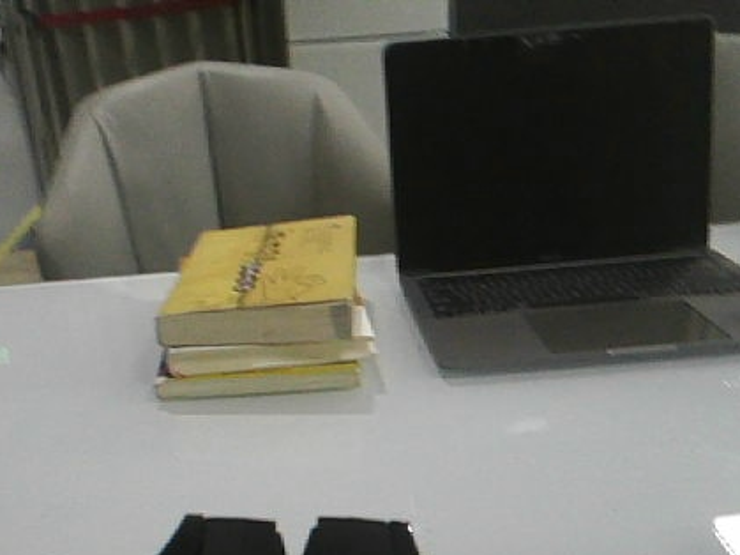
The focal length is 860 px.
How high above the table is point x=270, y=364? 2.2 cm
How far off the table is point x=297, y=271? 7.0 cm
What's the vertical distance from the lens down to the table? 29.1 cm
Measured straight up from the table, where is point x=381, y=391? 0.0 cm
